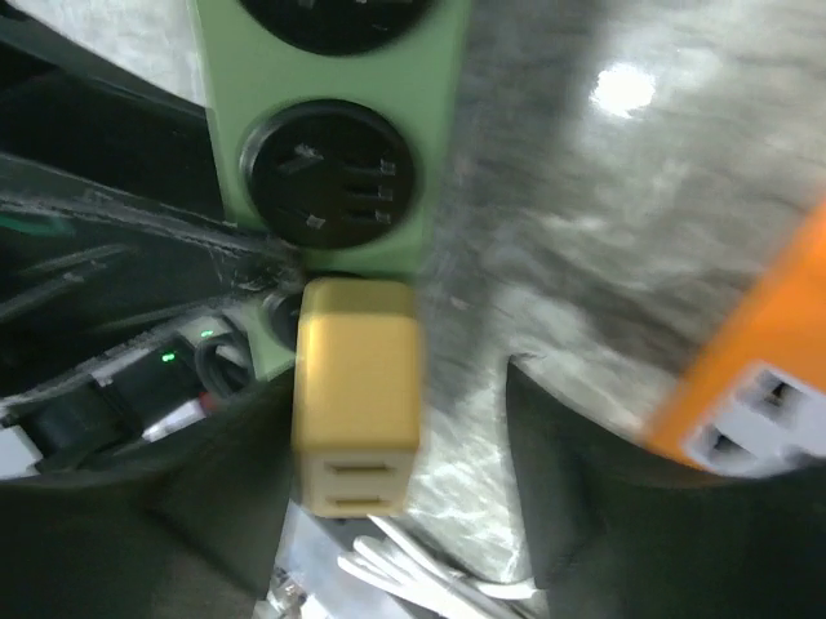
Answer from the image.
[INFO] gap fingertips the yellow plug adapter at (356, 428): 4.8 cm
